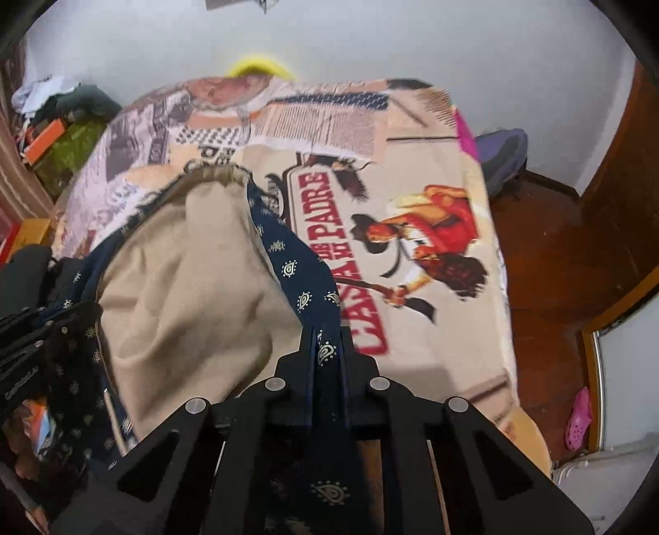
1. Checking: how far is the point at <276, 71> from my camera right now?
0.851 meters
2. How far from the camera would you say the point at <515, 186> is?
0.940 meters
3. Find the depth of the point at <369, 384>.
0.075 meters
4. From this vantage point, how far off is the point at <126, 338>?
0.120 meters
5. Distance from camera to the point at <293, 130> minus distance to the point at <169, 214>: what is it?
0.151 meters
